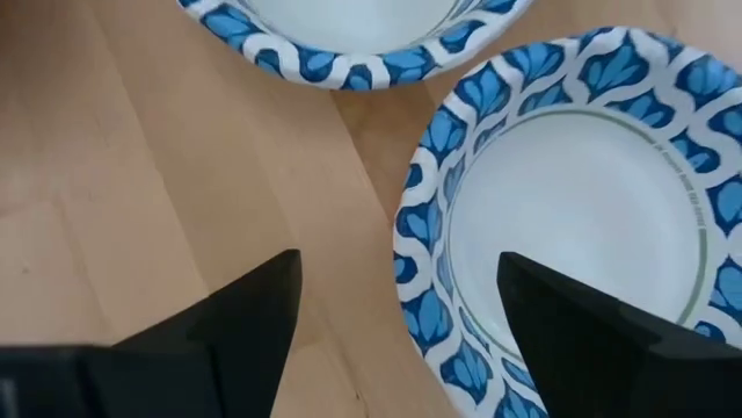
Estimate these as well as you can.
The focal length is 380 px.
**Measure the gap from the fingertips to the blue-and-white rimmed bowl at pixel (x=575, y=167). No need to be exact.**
13 centimetres.

